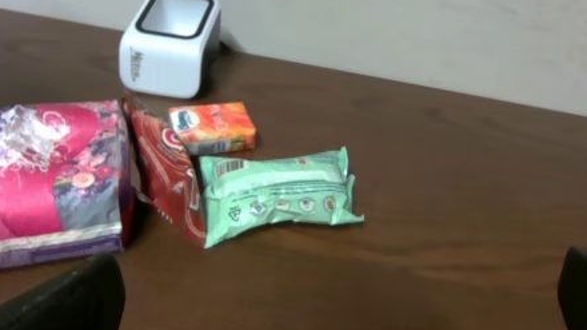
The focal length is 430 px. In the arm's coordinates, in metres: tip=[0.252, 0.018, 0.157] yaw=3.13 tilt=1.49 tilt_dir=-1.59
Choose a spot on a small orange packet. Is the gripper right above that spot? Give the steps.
Small orange packet: pixel (212, 127)
Where the gripper would land: below the picture
Offset right in the picture ≈ -0.097 m
Offset up in the picture ≈ 0.280 m
Picture right, in the arm's axes = (cos(yaw), sin(yaw)) = (cos(3.13), sin(3.13)) = (-1.000, 0.012)
Picture up, in the arm's axes = (-sin(yaw), cos(yaw)) = (-0.012, -1.000)
Move = offset right × picture right + offset up × picture up = -0.097 × (-1.000, 0.012) + 0.280 × (-0.012, -1.000) = (0.094, -0.281) m
Target = tip + move = (0.252, 0.018) + (0.094, -0.281) = (0.346, -0.263) m
Distance to move = √(0.094² + (-0.281)²) = 0.296 m
Lined up (within 0.02 m)? 0.296 ≥ 0.02, so no
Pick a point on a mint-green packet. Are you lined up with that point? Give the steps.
Mint-green packet: pixel (266, 193)
Where the gripper would land: below the picture
Offset right in the picture ≈ -0.036 m
Offset up in the picture ≈ 0.193 m
Picture right, in the arm's axes = (cos(yaw), sin(yaw)) = (cos(3.13), sin(3.13)) = (-1.000, 0.012)
Picture up, in the arm's axes = (-sin(yaw), cos(yaw)) = (-0.012, -1.000)
Move = offset right × picture right + offset up × picture up = -0.036 × (-1.000, 0.012) + 0.193 × (-0.012, -1.000) = (0.034, -0.193) m
Target = tip + move = (0.252, 0.018) + (0.034, -0.193) = (0.286, -0.175) m
Distance to move = √(0.034² + (-0.193)²) = 0.196 m
Lined up (within 0.02 m)? 0.196 ≥ 0.02, so no
